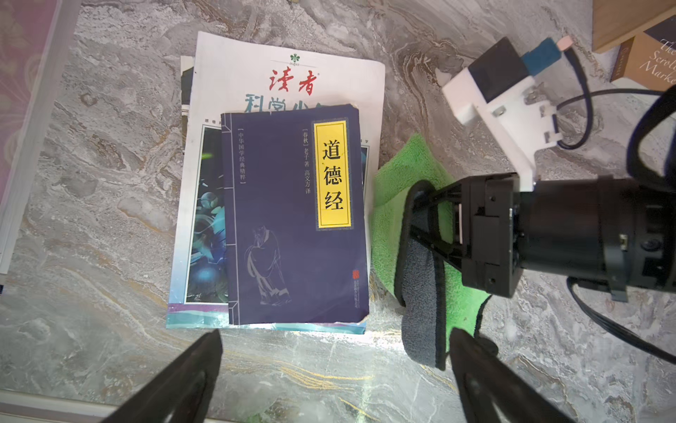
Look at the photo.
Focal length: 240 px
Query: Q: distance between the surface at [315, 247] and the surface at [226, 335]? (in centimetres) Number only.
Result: 12.9
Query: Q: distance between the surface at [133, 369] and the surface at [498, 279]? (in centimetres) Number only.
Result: 32.5
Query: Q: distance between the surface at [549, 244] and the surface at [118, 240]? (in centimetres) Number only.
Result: 35.0
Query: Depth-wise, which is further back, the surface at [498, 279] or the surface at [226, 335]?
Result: surface at [226, 335]
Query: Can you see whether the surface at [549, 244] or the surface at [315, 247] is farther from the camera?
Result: surface at [315, 247]
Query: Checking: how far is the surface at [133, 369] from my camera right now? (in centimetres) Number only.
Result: 22.9
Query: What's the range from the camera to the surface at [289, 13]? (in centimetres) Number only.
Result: 25.5
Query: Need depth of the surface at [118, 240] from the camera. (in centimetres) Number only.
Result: 23.0
